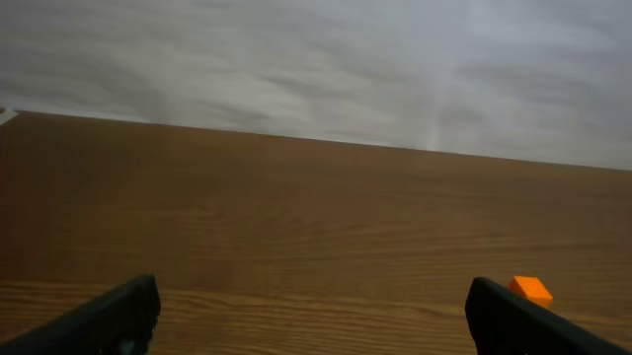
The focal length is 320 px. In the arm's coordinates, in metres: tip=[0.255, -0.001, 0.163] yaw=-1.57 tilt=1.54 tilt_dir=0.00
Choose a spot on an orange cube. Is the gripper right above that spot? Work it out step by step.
Orange cube: at (525, 286)
Where the gripper would land: below the picture
Offset right in the picture ≈ 0.222 m
Offset up in the picture ≈ 0.172 m
Picture right, in the arm's axes = (cos(yaw), sin(yaw)) = (cos(-1.57), sin(-1.57)) = (0.001, -1.000)
Picture up, in the arm's axes = (-sin(yaw), cos(yaw)) = (1.000, 0.001)
Move = offset right × picture right + offset up × picture up = 0.222 × (0.001, -1.000) + 0.172 × (1.000, 0.001) = (0.172, -0.222) m
Target = tip + move = (0.255, -0.001) + (0.172, -0.222) = (0.427, -0.223) m
Distance to move = √(0.172² + (-0.222)²) = 0.281 m
Lined up (within 0.02 m)? 0.281 ≥ 0.02, so no
